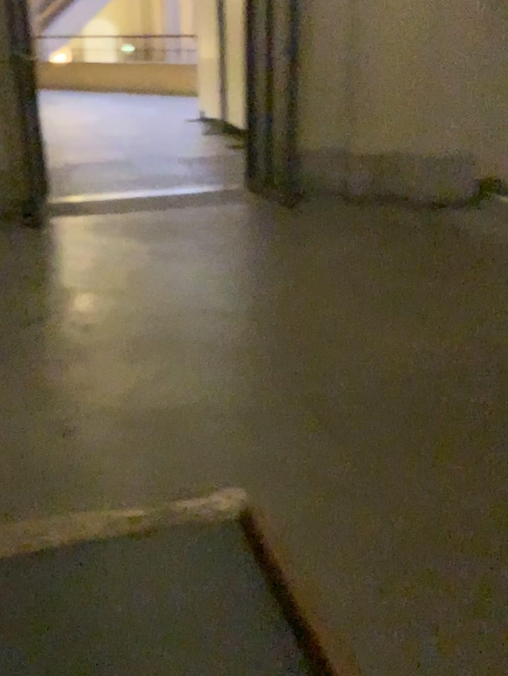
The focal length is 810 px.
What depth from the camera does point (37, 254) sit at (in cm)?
466

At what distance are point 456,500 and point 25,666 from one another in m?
1.26

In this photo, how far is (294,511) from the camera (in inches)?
89.3

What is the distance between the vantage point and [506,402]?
2.89m

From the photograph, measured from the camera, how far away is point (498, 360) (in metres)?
3.23

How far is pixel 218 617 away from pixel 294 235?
344 cm

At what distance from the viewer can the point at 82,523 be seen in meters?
2.16

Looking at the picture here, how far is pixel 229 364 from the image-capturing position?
3214mm

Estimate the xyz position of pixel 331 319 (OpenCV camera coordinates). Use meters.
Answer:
(0.35, -0.08, 3.66)

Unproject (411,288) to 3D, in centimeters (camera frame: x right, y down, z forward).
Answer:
(77, -24, 403)

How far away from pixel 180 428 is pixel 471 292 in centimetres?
188

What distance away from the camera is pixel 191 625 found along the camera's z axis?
176cm

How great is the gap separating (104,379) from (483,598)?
5.44 ft

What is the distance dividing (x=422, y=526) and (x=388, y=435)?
50 cm

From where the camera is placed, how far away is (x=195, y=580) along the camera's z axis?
6.32 feet

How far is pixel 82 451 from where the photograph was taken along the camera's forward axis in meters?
2.58

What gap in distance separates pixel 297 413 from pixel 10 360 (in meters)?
1.21

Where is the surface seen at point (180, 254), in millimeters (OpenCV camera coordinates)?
(-419, -475, 4618)
